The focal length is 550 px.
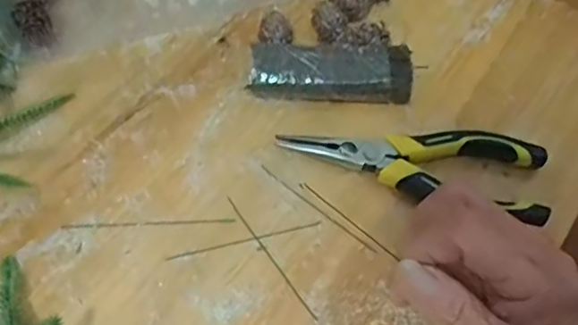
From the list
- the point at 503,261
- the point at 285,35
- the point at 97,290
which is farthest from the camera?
the point at 285,35

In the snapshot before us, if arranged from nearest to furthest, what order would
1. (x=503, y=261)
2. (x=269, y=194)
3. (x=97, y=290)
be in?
(x=503, y=261) < (x=97, y=290) < (x=269, y=194)

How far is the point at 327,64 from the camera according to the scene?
0.357 metres

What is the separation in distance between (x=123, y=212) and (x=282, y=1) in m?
0.200

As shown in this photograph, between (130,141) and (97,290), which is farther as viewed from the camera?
(130,141)

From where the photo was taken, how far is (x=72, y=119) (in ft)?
1.192

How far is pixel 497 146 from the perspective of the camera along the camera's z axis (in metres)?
0.341

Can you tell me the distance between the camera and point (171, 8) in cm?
40.2

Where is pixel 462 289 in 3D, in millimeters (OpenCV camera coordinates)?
(76, 56, 243)

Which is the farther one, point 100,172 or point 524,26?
point 524,26

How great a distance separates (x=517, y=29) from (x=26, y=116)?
345mm

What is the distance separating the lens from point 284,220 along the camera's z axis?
12.95 inches

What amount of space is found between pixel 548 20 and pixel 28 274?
0.387m

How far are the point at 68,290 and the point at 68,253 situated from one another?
0.023 m

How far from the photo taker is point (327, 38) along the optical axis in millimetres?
390

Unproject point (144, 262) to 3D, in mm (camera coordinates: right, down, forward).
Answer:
(-82, 57, 313)

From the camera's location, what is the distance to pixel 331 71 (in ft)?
1.168

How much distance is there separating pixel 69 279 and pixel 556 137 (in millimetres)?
314

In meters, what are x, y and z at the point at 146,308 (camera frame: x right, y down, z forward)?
(-0.077, 0.079, 0.300)

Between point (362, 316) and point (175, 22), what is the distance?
24.4 centimetres

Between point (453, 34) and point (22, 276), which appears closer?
point (22, 276)

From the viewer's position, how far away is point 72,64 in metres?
0.382

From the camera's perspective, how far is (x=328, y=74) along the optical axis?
0.356 metres
